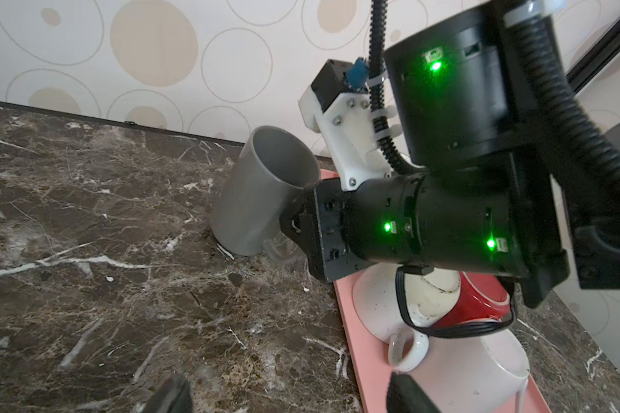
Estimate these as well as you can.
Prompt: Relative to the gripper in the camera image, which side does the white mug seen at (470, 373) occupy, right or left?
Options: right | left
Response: right

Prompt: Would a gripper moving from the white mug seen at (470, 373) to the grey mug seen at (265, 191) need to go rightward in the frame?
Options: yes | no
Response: no

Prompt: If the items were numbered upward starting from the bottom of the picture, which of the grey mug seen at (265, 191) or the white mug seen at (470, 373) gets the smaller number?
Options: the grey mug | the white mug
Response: the white mug

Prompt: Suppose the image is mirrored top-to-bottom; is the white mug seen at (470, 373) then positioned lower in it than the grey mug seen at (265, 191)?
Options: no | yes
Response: no

